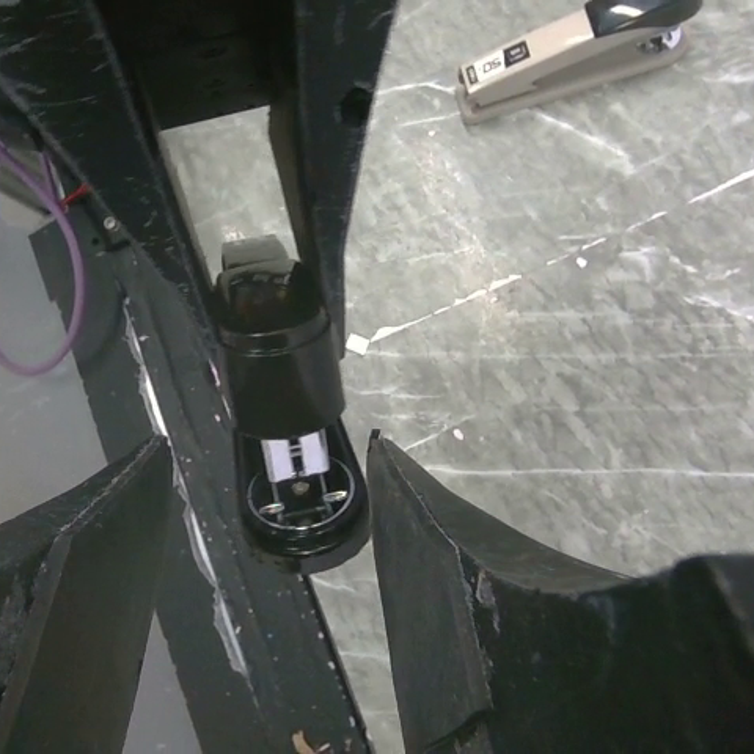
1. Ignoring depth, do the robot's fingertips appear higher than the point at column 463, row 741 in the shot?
Yes.
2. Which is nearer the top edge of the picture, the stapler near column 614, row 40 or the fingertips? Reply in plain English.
The stapler near column 614, row 40 is closer to the top edge than the fingertips.
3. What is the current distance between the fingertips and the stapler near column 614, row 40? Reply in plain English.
Measured at the fingertips, my distance to the stapler near column 614, row 40 is 394 mm.
